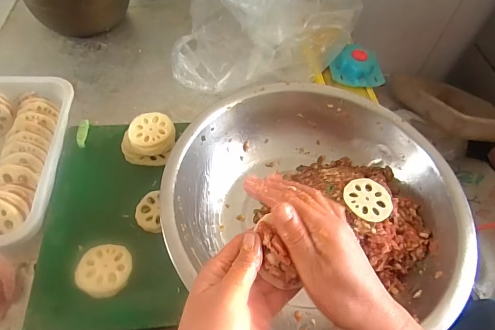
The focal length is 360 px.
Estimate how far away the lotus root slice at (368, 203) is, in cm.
48.9
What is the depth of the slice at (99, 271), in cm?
46.7
